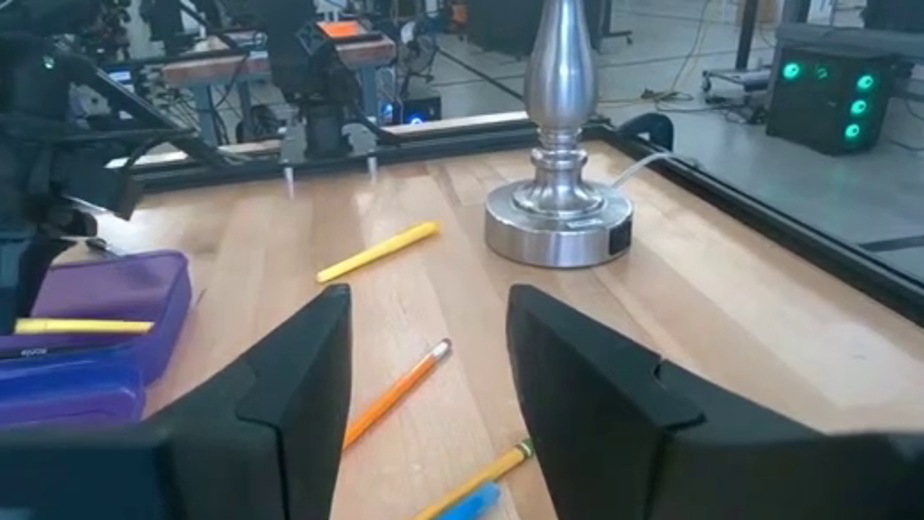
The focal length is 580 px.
[request] In order to align with the case near (x=115, y=310), should the arm translate left or right?
[reply] left
[request] How far away does the case near (x=115, y=310) sit from the point where this was shot?
[reply] ~17in
